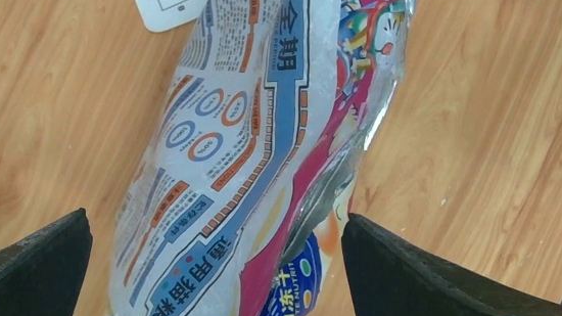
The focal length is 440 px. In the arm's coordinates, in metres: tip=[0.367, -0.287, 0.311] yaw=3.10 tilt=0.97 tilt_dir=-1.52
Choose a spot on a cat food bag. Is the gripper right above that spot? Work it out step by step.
Cat food bag: at (291, 66)
Where the gripper would land: (232, 214)
Error right in the image ≈ 0.027 m
Error up in the image ≈ 0.069 m
Image right, in the arm's axes = (cos(yaw), sin(yaw)) = (cos(3.10), sin(3.10)) = (-0.999, 0.042)
Image up, in the arm's axes = (-sin(yaw), cos(yaw)) = (-0.042, -0.999)
Move = error right × image right + error up × image up = 0.027 × (-0.999, 0.042) + 0.069 × (-0.042, -0.999) = (-0.030, -0.068) m
New position = tip + move = (0.367, -0.287) + (-0.030, -0.068) = (0.337, -0.355) m
Length of the move = √((-0.030)² + (-0.068)²) = 0.074 m
Lined up (within 0.02 m)? 0.074 ≥ 0.02, so no
